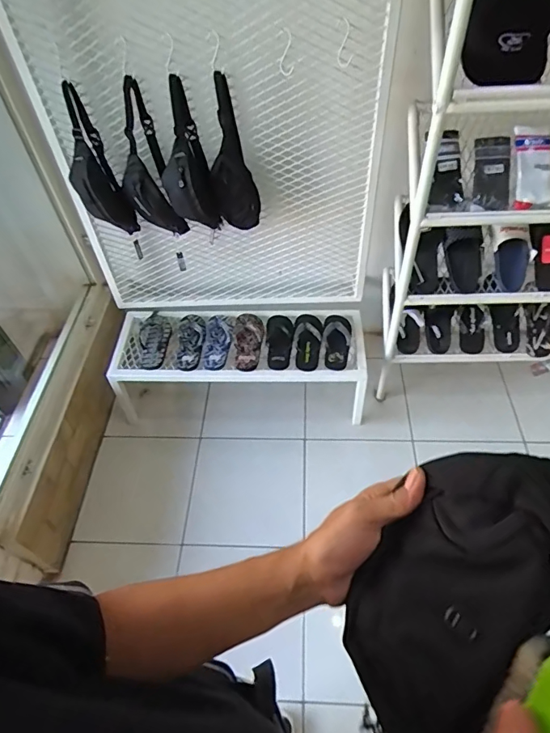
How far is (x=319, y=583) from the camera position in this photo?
14.54 inches

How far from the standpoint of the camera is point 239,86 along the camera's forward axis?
1205 mm

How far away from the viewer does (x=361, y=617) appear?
1.179 feet

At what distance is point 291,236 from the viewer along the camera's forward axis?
153.9 centimetres

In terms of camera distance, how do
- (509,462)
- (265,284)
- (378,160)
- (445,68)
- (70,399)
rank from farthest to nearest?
(265,284) → (70,399) → (378,160) → (445,68) → (509,462)

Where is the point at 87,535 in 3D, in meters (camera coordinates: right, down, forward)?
(-0.623, 0.564, 1.518)

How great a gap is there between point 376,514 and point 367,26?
3.801 ft

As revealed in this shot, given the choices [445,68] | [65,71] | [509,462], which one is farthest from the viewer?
[65,71]

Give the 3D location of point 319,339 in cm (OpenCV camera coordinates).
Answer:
(15.4, -9.5, 159.8)

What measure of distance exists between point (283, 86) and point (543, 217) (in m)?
0.767

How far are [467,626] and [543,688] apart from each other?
5.0cm

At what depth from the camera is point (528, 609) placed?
0.982 feet

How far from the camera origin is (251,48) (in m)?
1.139

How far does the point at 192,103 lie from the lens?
4.011 ft

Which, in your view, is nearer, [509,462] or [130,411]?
[509,462]

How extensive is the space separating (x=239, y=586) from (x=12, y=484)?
1.149 meters

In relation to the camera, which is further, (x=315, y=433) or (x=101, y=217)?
(x=315, y=433)

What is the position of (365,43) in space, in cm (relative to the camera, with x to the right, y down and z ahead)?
(21.5, -77.2, 109.0)

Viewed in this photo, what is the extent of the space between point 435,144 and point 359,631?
103.2cm

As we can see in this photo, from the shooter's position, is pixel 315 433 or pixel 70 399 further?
pixel 315 433

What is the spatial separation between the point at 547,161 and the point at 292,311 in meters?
0.915

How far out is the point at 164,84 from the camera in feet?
3.722

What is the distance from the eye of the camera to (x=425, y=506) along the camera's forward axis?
360mm
